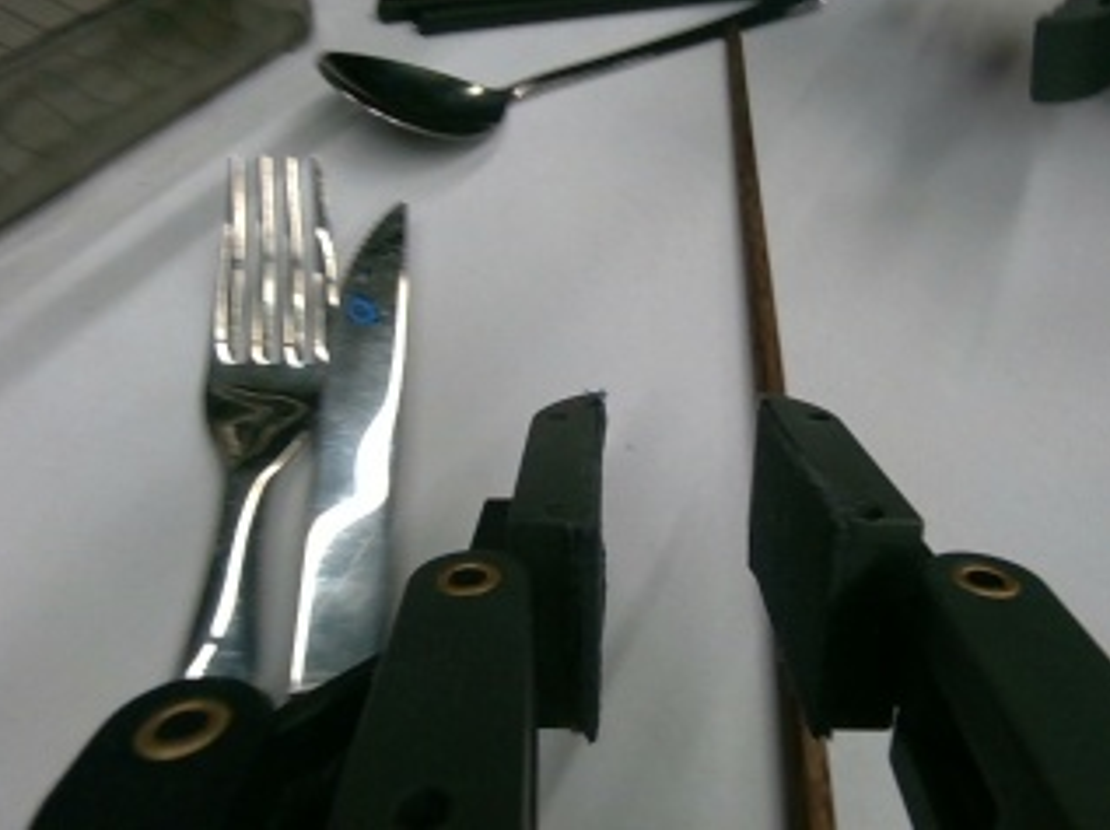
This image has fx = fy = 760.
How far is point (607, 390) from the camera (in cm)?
16.5
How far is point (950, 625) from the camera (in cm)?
6.5
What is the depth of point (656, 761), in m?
0.127
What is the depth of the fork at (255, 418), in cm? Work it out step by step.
True size ≈ 1.9 cm
Opposite edges: (208, 413), (306, 424)
Size in pixels = √((306 − 208)² + (424 − 413)²) = 99 px
Distance from the camera = focal length × true size ÷ size in pixels = 760 × 1.9 ÷ 99 = 14.6 cm
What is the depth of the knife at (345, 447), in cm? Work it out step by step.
True size ≈ 1.3 cm
Opposite edges: (317, 445), (390, 452)
Size in pixels = √((390 − 317)² + (452 − 445)²) = 73 px
Distance from the camera = focal length × true size ÷ size in pixels = 760 × 1.3 ÷ 73 = 13.5 cm
